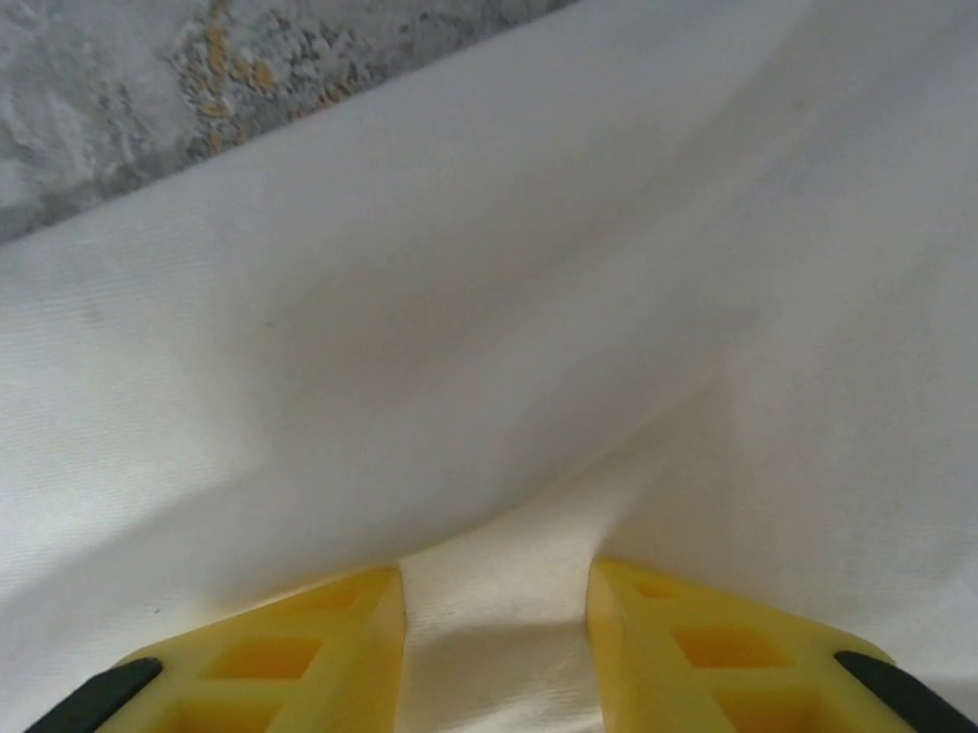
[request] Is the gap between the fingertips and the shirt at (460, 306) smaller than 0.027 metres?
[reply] no
